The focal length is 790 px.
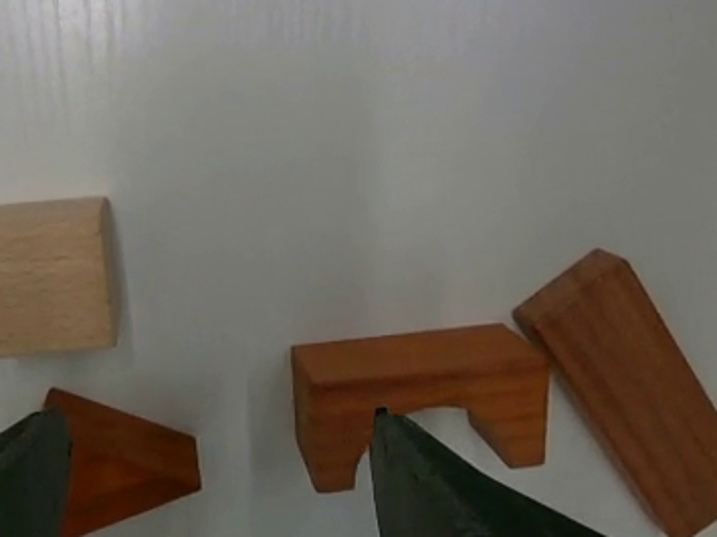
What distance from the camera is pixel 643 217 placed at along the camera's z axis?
225 mm

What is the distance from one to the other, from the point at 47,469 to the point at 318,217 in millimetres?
97

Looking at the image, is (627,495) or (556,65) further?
(627,495)

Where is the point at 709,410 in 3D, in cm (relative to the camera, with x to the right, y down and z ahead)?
(9.6, 4.0, 22.9)

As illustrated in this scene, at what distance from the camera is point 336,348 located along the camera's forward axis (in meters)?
0.207

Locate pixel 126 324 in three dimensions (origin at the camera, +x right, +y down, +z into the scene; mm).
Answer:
(-60, 14, 198)

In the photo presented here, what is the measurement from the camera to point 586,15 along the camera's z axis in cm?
20.8

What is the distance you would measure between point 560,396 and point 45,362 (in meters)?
0.143

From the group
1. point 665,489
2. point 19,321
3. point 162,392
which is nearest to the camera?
point 19,321

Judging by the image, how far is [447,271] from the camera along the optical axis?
21.6 cm

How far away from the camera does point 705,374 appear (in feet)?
0.792

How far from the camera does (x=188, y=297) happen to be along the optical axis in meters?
0.201

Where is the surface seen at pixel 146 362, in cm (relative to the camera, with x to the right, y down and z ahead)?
(-5.6, 2.5, 20.2)

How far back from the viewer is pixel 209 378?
207 millimetres

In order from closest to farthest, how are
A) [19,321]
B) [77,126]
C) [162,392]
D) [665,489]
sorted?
[19,321], [77,126], [162,392], [665,489]

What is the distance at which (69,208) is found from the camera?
0.584 ft

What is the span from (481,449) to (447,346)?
1.64 inches

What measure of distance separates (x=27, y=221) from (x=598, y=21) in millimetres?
146

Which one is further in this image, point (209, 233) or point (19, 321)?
point (209, 233)

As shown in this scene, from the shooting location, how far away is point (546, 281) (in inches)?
8.78

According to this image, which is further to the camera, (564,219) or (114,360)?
(564,219)

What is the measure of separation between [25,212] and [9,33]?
4.1cm

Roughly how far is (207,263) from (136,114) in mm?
40
